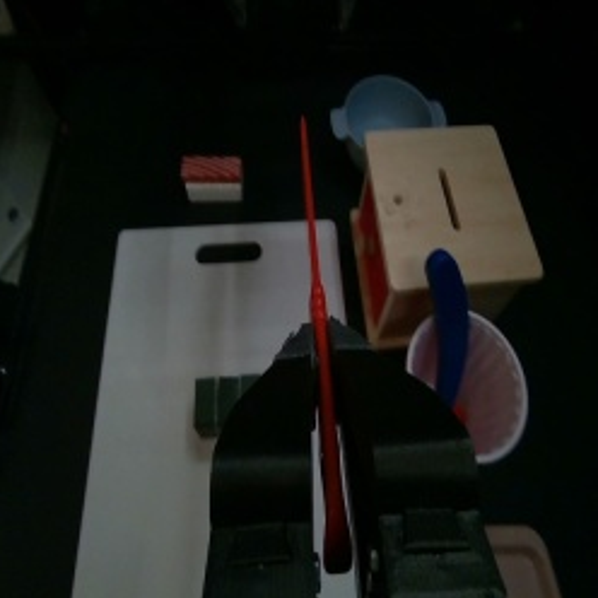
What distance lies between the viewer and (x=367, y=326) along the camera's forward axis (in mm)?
424

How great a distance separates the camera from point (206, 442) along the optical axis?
0.385 meters

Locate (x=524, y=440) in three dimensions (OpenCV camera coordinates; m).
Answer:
(0.238, 0.111, 0.391)

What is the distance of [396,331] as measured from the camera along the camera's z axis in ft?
1.265

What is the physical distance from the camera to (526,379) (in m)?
0.418

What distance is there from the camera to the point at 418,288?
33.0 centimetres

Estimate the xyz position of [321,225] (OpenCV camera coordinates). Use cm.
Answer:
(3.0, -7.3, 49.7)

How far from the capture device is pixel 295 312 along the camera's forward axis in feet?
1.466

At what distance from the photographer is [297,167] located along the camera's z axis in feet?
1.780

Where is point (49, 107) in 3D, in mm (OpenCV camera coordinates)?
(-389, -224, 587)

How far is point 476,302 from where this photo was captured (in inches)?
14.07

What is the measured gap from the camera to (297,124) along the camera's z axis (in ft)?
1.900
